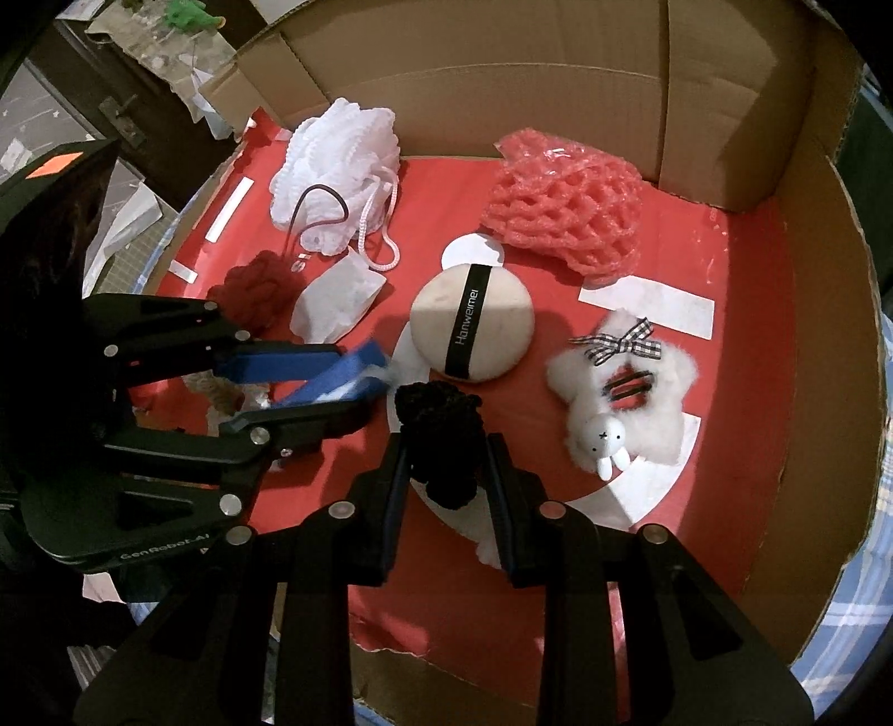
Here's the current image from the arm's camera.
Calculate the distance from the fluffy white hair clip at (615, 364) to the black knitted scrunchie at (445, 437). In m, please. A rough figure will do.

0.07 m

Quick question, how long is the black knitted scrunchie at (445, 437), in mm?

44 mm

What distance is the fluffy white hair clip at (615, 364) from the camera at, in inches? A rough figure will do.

5 in

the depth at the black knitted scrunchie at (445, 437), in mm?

103 mm

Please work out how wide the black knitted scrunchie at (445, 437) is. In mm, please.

24 mm

